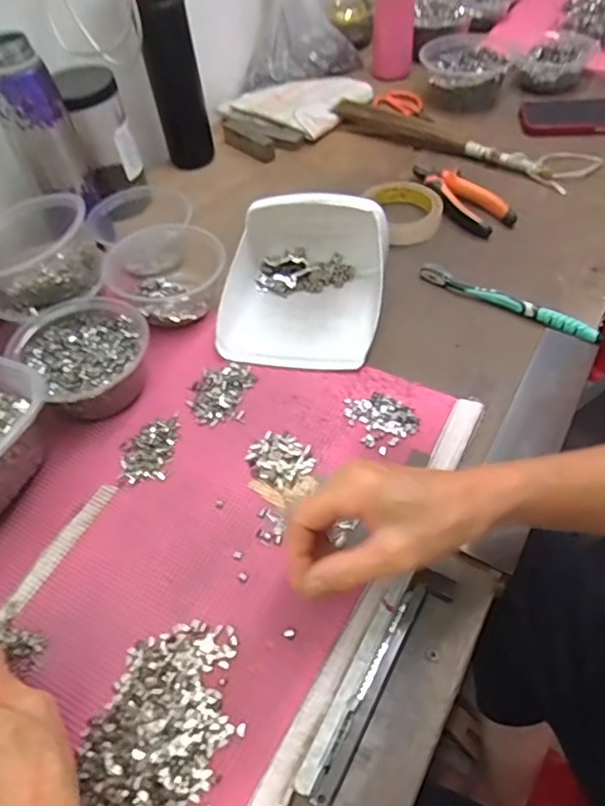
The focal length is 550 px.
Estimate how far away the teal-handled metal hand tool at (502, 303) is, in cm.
54.9
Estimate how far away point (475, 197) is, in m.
0.647
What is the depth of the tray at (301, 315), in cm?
53.4
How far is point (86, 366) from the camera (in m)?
0.470
